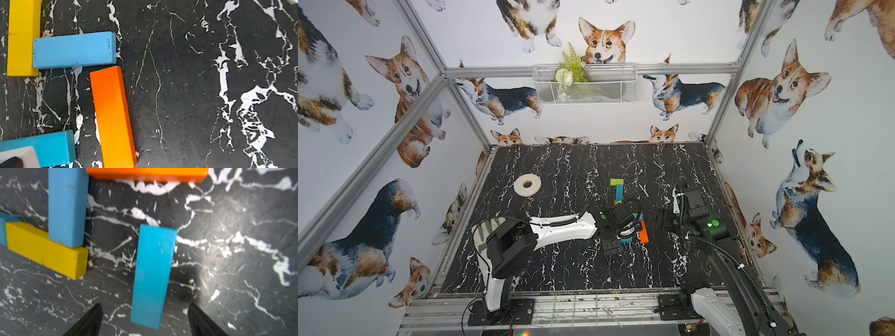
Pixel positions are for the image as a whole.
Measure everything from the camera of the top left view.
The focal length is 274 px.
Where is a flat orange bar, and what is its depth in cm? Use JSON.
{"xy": [113, 118], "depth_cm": 25.5}
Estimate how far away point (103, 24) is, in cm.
27.9
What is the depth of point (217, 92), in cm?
24.6
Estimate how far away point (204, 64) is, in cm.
25.1
